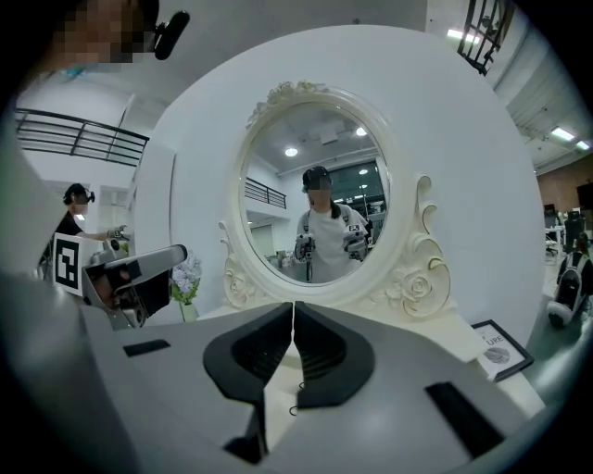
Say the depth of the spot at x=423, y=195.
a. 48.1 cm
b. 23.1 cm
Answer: b.
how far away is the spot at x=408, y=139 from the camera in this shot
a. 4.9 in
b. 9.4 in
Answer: b.
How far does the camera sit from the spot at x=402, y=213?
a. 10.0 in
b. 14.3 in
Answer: a.
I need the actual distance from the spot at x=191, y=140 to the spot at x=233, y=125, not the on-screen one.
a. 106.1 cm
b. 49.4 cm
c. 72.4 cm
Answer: b.
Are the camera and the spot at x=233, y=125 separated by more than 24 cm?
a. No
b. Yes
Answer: b.
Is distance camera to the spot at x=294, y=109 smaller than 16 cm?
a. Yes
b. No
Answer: b.
